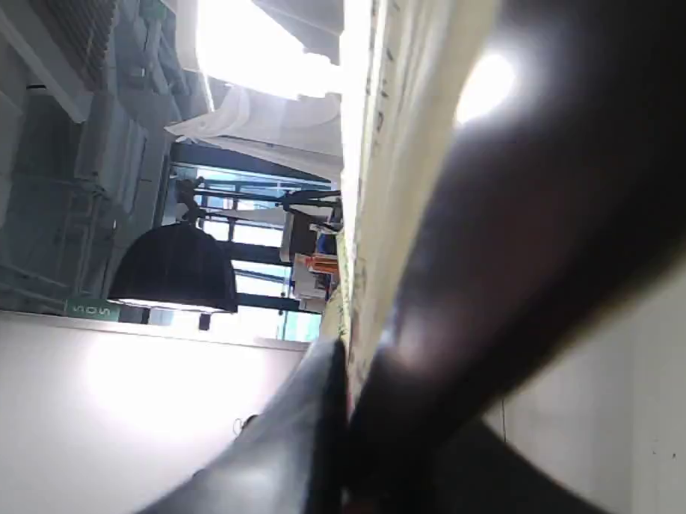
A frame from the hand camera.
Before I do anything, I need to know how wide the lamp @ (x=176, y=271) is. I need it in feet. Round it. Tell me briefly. 2 feet, roughly.
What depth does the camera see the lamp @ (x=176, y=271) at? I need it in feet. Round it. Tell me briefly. That's 12 feet.
